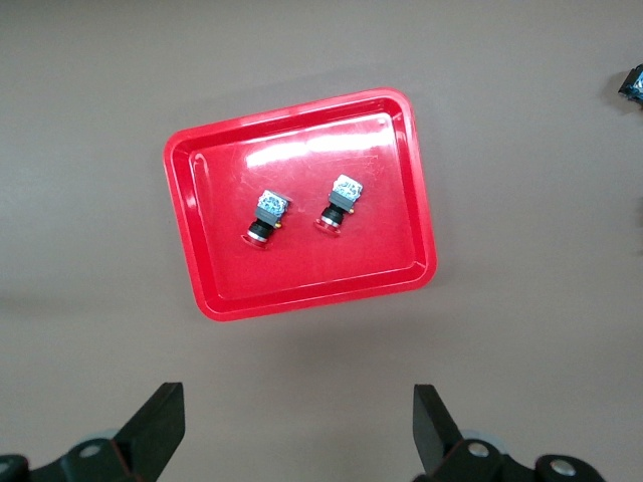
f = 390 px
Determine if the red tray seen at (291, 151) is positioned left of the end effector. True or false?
True.
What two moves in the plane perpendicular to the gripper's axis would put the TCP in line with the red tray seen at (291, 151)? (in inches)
Left by 1.4 in, up by 6.2 in.
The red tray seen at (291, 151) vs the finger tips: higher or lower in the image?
Higher.
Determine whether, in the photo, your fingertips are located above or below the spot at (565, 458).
Above.
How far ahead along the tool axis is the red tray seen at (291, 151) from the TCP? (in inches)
About 15.0 in.
